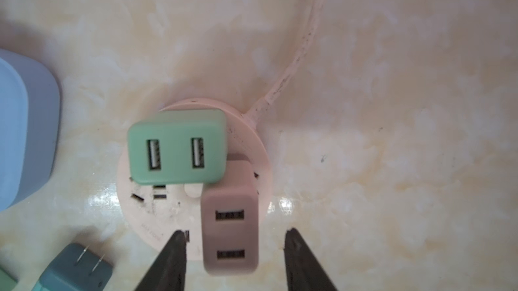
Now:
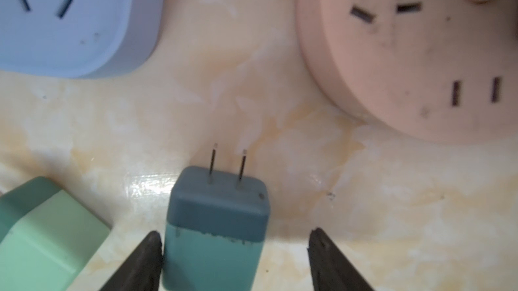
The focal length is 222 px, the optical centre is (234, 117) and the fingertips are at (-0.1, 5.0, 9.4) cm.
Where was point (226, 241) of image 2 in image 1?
out of view
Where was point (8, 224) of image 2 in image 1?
out of view
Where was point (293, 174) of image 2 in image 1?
[136, 253]
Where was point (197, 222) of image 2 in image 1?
[53, 288]
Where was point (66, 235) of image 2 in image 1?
out of view
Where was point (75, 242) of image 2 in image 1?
out of view
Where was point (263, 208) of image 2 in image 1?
out of view
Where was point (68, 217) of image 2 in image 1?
out of view
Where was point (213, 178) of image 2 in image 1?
[79, 261]
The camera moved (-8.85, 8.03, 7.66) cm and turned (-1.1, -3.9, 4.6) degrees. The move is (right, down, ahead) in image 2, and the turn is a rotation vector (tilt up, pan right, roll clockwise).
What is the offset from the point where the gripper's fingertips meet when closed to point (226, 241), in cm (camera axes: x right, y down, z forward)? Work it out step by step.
Same point in image 1: out of view, so can't triangulate
Depth by eye ≈ 8.7 cm
Right of the camera ≈ -0.3 cm
Down from the camera ≈ 4.5 cm
From the fingertips = (right, down, depth) − fingertips = (-0.3, 4.5, 8.7) − (-0.1, 5.0, 9.4) = (-0.2, -0.5, -0.7) cm
Is that point where the fingertips would close? yes
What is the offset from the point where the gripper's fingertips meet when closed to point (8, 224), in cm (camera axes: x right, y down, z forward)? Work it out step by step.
Same point in image 1: out of view, so can't triangulate
Depth by eye ≈ 8.9 cm
Right of the camera ≈ -9.2 cm
Down from the camera ≈ 4.0 cm
From the fingertips = (right, down, depth) − fingertips = (-9.2, 4.0, 8.9) − (-0.1, 5.0, 9.4) = (-9.1, -1.0, -0.5) cm
Is that point where the fingertips would close? no
